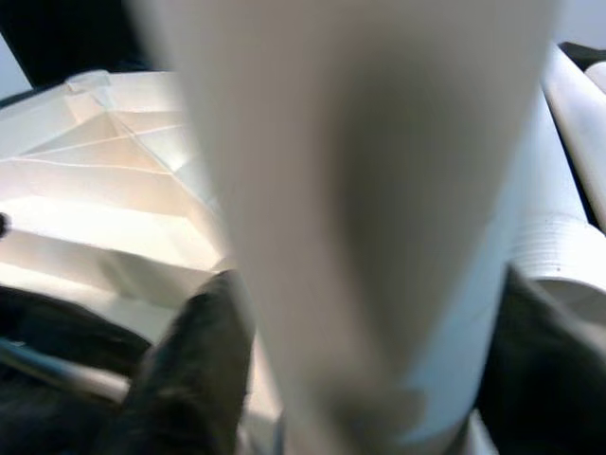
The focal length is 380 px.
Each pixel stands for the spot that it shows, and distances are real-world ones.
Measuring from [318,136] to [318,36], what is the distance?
0.026 metres

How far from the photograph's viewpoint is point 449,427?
6.5cm

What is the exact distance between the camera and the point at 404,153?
2.63 inches

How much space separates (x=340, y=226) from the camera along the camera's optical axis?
7.5 centimetres

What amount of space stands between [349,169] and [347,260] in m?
0.018

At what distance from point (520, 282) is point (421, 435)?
0.030 m

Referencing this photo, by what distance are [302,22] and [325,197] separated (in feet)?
0.116

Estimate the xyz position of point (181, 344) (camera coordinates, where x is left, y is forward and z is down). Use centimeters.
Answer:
(2.0, 6.4, 2.0)

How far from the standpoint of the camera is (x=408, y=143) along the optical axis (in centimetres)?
6.4

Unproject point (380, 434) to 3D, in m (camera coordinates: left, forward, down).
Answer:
(-0.013, 0.063, 0.035)

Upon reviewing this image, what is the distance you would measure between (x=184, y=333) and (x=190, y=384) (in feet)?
0.035

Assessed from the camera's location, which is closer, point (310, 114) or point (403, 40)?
point (403, 40)

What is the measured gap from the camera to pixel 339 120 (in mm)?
62

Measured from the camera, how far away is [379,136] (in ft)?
0.219

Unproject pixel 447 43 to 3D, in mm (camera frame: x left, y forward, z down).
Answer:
(-16, 41, -19)

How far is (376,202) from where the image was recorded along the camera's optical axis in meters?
0.073

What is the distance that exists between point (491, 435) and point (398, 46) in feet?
0.195

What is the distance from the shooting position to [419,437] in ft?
0.210

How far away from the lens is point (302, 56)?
0.140 ft
